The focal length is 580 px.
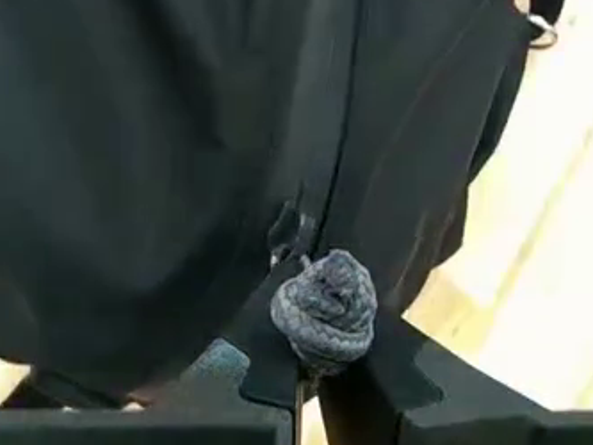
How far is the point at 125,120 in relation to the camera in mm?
172

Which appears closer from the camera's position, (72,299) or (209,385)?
(209,385)

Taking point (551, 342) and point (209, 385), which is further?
point (551, 342)

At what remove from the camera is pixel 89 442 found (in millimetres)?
35

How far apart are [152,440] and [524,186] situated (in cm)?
36.4

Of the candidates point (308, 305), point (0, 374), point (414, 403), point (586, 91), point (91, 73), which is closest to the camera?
point (414, 403)

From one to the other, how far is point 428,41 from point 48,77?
0.114 meters

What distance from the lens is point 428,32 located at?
16.3cm

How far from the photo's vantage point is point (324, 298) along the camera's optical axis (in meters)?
0.084

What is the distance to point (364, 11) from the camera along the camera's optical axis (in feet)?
0.503

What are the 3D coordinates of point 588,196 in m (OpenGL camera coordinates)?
(0.186, 0.017, -0.381)

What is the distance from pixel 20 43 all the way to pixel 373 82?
108 mm

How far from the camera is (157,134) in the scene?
0.171 m

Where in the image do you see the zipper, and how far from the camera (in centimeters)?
(332, 79), 15.2 centimeters

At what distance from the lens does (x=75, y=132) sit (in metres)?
0.172

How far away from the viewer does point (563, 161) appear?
37.9cm

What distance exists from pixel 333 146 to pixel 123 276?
75 mm

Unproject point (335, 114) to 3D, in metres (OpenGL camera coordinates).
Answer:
(0.010, 0.029, -0.153)
